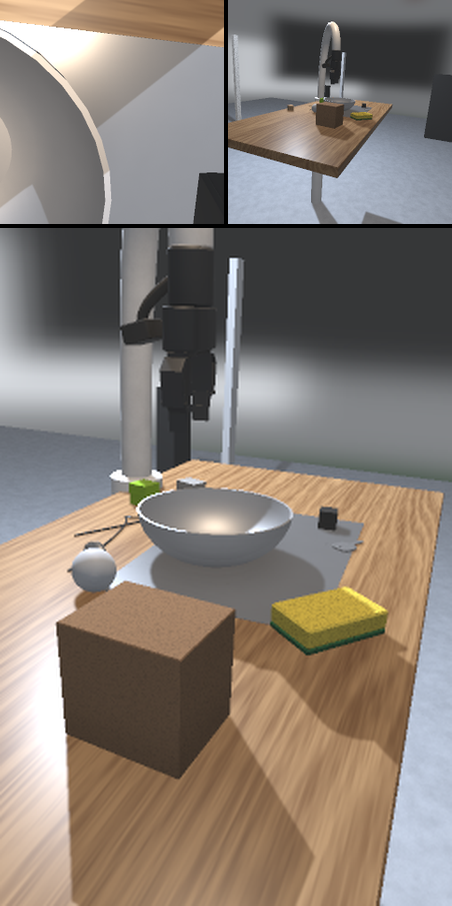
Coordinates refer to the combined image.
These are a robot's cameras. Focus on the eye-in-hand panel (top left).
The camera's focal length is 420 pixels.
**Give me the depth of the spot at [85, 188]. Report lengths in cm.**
about 23.5 centimeters

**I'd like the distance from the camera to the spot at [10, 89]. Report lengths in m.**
about 0.238 meters

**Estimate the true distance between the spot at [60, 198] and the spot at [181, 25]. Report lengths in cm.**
about 12.4 centimeters

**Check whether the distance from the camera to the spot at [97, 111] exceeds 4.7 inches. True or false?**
true

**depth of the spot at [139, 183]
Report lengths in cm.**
about 27.7 centimeters

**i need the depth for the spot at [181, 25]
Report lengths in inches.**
about 9.6 inches

